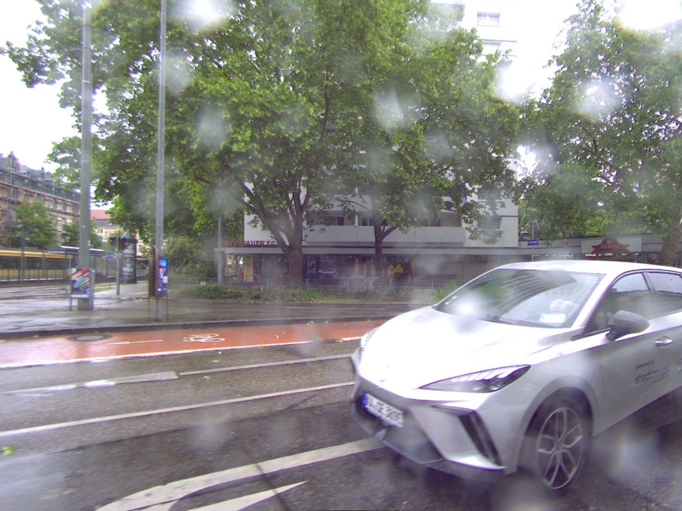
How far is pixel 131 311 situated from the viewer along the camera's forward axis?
12.2 m

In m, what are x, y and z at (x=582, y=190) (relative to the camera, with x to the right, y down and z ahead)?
(13.05, -3.38, 22.23)

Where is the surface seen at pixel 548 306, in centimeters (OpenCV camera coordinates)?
(175, 42, 346)

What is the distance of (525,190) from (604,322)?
2688 cm

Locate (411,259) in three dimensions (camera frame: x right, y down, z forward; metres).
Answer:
(6.65, 0.32, 39.47)

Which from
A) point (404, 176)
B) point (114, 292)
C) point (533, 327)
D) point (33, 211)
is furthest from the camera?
point (33, 211)

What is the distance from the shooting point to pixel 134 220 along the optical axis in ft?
166

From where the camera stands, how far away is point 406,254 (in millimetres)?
39735

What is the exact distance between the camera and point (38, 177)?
76274mm

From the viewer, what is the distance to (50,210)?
234 feet

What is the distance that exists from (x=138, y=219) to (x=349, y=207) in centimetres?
3318

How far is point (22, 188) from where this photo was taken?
73.3 m

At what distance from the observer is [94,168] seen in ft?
66.2

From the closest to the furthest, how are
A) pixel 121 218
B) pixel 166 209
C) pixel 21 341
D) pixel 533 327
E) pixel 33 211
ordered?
pixel 533 327, pixel 21 341, pixel 166 209, pixel 121 218, pixel 33 211

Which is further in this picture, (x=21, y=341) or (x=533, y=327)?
(x=21, y=341)

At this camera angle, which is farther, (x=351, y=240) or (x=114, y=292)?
(x=351, y=240)

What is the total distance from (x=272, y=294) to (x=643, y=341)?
58.5 feet

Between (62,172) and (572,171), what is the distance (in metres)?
27.3

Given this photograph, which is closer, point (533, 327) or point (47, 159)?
point (533, 327)

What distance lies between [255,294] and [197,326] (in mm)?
10103

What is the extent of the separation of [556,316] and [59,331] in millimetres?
9364

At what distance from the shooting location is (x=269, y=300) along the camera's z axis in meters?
19.6

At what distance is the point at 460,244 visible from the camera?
40027 millimetres
